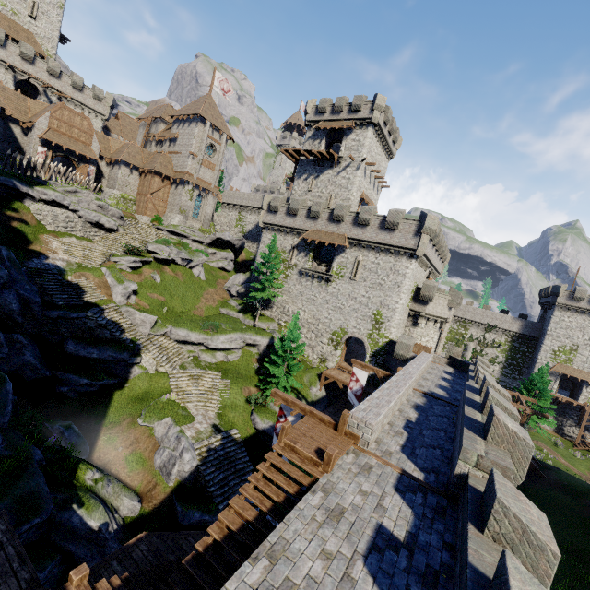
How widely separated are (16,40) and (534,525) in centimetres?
7001

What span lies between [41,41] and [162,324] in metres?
52.0

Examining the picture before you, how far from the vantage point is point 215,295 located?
3781cm

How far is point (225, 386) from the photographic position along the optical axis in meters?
25.8

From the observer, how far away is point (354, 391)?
2059 cm

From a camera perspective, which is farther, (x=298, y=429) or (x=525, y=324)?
(x=525, y=324)

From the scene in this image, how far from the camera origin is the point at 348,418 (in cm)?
1082

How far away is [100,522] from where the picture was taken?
42.5 ft

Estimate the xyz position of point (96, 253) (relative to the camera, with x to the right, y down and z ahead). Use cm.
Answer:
(-1947, -402, 2891)

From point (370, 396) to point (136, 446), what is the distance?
15830mm

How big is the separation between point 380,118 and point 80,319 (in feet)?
131

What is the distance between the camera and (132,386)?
75.6 feet

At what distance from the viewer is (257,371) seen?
28875 mm

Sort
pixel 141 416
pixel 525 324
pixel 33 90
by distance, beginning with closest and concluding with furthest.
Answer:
pixel 141 416 → pixel 33 90 → pixel 525 324

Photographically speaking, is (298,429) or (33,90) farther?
(33,90)

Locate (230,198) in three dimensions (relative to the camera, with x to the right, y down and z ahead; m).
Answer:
(-13.16, -19.50, 59.72)

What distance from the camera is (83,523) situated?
1270 centimetres

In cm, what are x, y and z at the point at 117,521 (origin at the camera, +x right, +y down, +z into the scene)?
(-885, 1129, 1471)

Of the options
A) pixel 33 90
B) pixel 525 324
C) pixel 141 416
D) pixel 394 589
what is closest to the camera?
pixel 394 589

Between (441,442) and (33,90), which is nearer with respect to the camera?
(441,442)

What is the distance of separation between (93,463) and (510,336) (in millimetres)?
62173

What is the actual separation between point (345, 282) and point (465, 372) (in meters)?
14.6

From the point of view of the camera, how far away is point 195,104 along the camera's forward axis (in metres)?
43.7
